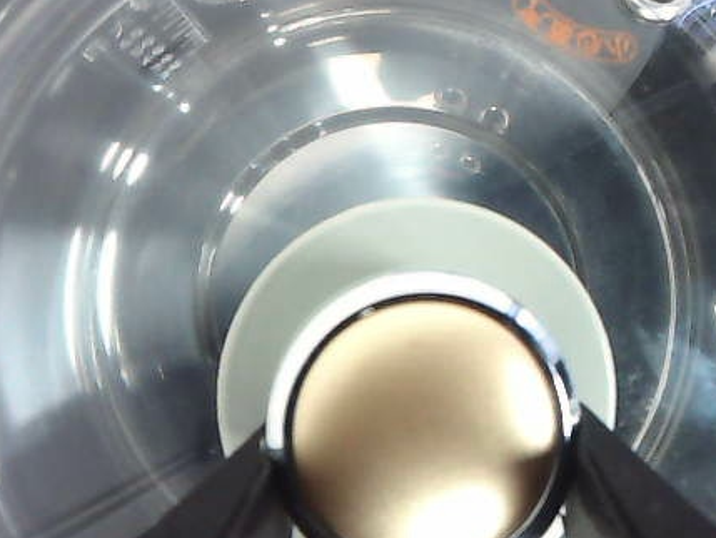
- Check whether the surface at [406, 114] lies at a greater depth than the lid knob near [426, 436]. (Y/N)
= Y
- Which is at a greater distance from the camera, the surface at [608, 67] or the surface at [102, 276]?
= surface at [102, 276]
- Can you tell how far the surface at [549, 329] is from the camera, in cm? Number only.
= 13.2
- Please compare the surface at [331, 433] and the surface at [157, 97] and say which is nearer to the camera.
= surface at [331, 433]
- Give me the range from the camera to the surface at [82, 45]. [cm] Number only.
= 18.1
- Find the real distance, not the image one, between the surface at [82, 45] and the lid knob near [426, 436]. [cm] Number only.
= 12.6
